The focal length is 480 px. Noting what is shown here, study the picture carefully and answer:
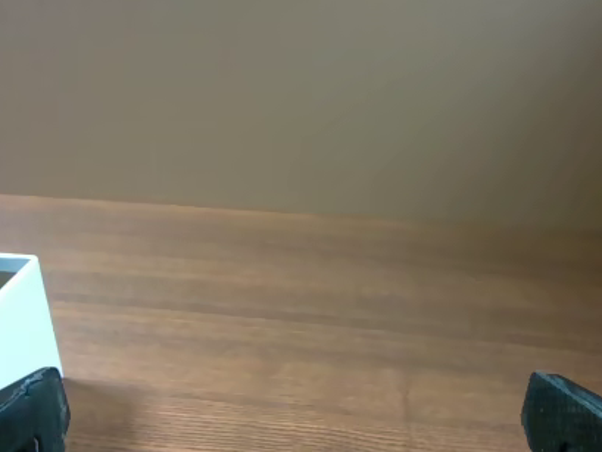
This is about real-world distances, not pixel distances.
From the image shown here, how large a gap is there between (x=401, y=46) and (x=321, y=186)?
195 mm

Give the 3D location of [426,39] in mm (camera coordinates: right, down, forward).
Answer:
(142, -212, 533)

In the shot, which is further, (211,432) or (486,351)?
(486,351)

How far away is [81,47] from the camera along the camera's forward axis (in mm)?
555

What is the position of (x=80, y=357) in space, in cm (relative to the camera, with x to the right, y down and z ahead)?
(-17.1, 10.2, 37.4)

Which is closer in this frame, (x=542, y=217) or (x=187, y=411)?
(x=187, y=411)

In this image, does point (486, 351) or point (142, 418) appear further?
point (486, 351)

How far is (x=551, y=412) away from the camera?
0.087m

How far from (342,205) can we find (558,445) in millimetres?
552

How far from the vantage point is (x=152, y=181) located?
2.062ft

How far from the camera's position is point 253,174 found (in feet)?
2.027

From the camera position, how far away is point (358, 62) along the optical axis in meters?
0.549

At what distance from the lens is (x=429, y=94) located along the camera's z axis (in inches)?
22.11

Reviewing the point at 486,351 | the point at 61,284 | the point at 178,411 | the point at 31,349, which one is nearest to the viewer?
the point at 31,349

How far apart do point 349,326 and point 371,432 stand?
0.114 metres

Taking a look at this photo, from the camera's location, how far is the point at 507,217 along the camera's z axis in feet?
2.065

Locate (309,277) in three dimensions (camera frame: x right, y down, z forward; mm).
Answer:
(10, 53, 496)

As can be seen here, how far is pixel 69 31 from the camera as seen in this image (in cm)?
54.8

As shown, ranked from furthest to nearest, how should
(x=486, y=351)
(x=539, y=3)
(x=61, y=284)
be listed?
1. (x=539, y=3)
2. (x=61, y=284)
3. (x=486, y=351)

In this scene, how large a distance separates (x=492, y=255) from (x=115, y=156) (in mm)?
483

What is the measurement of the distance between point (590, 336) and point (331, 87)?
0.372 metres

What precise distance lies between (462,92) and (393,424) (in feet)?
1.297

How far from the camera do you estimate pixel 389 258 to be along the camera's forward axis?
0.540m
